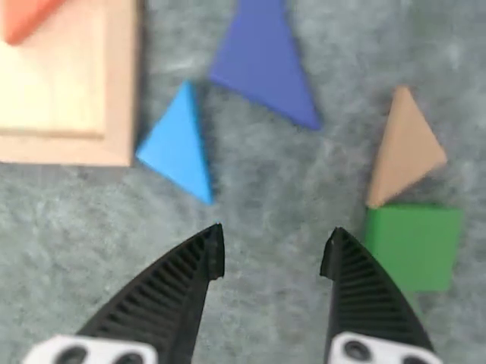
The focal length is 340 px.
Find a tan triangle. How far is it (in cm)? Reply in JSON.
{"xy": [402, 148], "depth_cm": 13.3}
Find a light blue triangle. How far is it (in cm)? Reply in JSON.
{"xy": [178, 143], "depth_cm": 12.9}
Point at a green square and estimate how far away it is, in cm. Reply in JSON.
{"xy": [411, 245], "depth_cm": 13.7}
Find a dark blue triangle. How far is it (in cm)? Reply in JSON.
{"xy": [263, 63], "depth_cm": 12.6}
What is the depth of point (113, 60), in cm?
12.6
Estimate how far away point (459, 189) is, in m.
0.14
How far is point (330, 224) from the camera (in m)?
0.14
